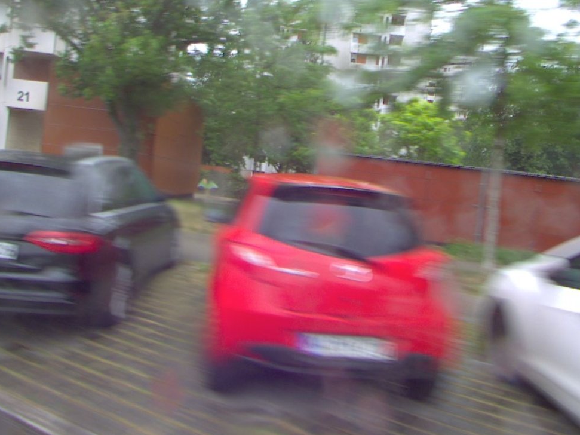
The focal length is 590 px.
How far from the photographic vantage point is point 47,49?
27.8m

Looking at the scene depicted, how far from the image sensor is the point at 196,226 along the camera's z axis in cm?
1302

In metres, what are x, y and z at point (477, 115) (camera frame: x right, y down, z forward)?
(3.38, -1.77, 10.58)

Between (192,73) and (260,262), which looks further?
(192,73)

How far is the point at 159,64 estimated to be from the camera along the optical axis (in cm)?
1361

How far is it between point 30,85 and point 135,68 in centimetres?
1831

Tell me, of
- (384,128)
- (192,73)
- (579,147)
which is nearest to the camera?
(579,147)

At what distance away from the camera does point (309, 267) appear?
3639 mm

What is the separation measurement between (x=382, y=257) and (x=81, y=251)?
227 cm

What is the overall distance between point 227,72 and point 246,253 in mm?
11124

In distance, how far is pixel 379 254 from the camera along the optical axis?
369cm

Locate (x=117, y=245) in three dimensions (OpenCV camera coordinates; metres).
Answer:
(-1.31, 0.20, 4.50)

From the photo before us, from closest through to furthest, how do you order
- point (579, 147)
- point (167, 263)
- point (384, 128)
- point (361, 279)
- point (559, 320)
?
point (361, 279)
point (559, 320)
point (167, 263)
point (579, 147)
point (384, 128)

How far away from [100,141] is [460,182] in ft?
34.0

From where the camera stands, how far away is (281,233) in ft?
12.2

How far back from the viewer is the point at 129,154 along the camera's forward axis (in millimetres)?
15116

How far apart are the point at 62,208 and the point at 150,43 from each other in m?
8.96

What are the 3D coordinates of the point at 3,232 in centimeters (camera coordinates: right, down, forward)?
(-207, 11, 427)

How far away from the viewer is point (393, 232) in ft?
12.2

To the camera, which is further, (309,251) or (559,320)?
(559,320)

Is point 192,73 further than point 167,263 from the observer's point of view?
Yes

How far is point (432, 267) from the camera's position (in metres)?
3.82

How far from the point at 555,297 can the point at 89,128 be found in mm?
15035
